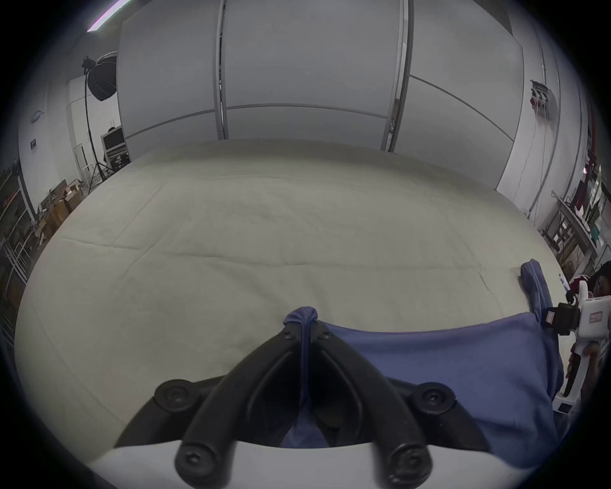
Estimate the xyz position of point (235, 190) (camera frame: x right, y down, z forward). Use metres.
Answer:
(-0.119, -0.094, 0.284)

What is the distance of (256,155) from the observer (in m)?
0.428

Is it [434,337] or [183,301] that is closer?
[434,337]

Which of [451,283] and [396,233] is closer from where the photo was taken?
[451,283]

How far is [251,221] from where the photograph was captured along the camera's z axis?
0.227 meters

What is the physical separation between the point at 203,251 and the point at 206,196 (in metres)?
0.133

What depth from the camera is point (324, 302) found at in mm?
154

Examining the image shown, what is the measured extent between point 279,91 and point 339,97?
0.328 meters

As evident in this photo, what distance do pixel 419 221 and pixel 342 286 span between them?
193mm

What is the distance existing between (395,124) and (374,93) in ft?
0.719

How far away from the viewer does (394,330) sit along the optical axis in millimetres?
135

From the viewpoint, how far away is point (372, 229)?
231 millimetres

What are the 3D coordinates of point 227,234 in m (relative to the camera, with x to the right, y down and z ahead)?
(-0.095, -0.013, 0.207)

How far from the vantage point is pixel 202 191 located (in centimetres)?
28.1

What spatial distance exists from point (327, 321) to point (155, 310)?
0.538ft

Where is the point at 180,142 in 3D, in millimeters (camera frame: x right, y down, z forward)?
(-843, -699, 902)

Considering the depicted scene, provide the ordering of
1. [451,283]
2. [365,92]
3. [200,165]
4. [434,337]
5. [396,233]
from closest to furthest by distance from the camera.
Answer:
[434,337] < [451,283] < [396,233] < [200,165] < [365,92]

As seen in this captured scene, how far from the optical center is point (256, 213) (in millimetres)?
239

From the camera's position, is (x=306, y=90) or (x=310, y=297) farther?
(x=306, y=90)

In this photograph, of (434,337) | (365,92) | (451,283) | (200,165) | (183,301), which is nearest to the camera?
(434,337)

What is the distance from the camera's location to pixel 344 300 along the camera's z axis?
0.157m

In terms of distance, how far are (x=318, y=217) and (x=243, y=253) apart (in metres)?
0.110

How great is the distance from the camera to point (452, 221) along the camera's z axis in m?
0.274
